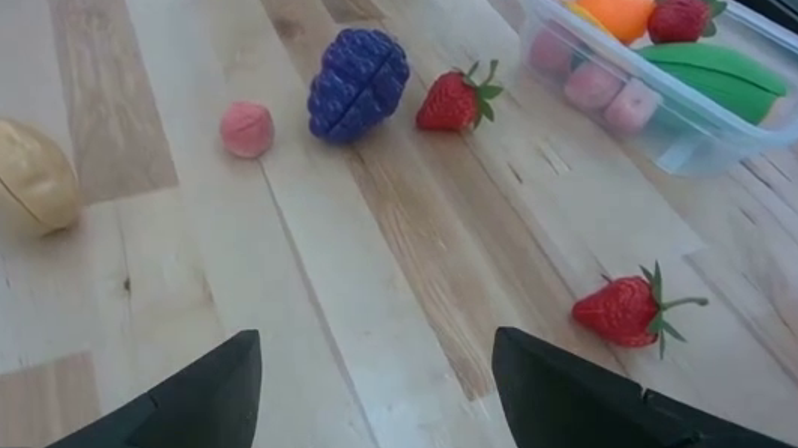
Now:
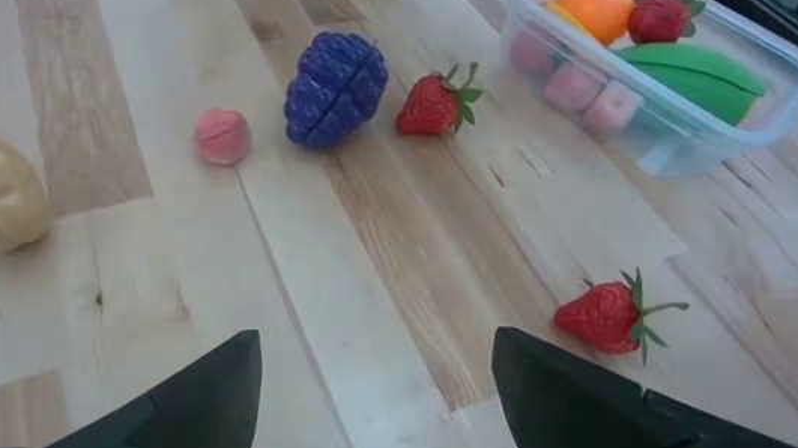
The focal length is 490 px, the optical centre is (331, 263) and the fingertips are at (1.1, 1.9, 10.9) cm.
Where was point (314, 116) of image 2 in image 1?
[337, 111]
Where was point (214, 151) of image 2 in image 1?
[238, 143]
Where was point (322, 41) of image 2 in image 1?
[346, 37]
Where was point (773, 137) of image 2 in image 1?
[793, 137]
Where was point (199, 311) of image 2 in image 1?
[222, 299]
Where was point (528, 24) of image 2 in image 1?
[548, 23]
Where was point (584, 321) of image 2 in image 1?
[602, 314]
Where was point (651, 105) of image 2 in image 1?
[671, 104]
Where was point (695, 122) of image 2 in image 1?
[715, 121]
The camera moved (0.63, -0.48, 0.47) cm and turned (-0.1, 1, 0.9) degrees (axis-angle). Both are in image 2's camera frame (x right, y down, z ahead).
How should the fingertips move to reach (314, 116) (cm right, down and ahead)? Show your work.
Same point in image 1: (337, 111)
Lens distortion: small
Without the rotation = (337, 111) rotated by (0.1, -1, -0.9) degrees = (326, 110)
Shift in x = 326 − 314 = 12 px
Pixels from centre = 326 − 331 = -5 px
Depth = (focal length × move right − pixels from centre × move ahead) / shift = (490 × 0.63 − (-5) × 0.47) / 12 = (308.7 − (-2.35)) / 12 = 311.05 / 12 = 25.9 cm
Right of the camera = (x − centre x) × depth / focal length = (314 − 331) × 25.9 / 490 = -0.9 cm
Down from the camera = (y − centre y) × depth / focal length = (116 − 263) × 25.9 / 490 = -7.8 cm
From the fingertips = (right, down, depth) − fingertips = (-0.9, -7.8, 25.9) − (1.1, 1.9, 10.9) = (-2.0, -9.7, 15.0) cm
Would the fingertips close on that exact spot? no
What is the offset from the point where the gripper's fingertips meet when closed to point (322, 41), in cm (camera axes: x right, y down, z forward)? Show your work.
Same point in image 1: (346, 37)
Lens distortion: small
Without the rotation = (346, 37) rotated by (0.1, -1, -0.9) degrees = (334, 36)
Shift in x = 334 − 322 = 12 px
Pixels from centre = 334 − 331 = 3 px
Depth = (focal length × move right − pixels from centre × move ahead) / shift = (490 × 0.63 − 3 × 0.47) / 12 = (308.7 − 1.41) / 12 = 307.29 / 12 = 25.6 cm
Right of the camera = (x − centre x) × depth / focal length = (322 − 331) × 25.6 / 490 = -0.5 cm
Down from the camera = (y − centre y) × depth / focal length = (41 − 263) × 25.6 / 490 = -11.6 cm
From the fingertips = (right, down, depth) − fingertips = (-0.5, -11.6, 25.6) − (1.1, 1.9, 10.9) = (-1.6, -13.5, 14.7) cm
Would the fingertips close on that exact spot? no
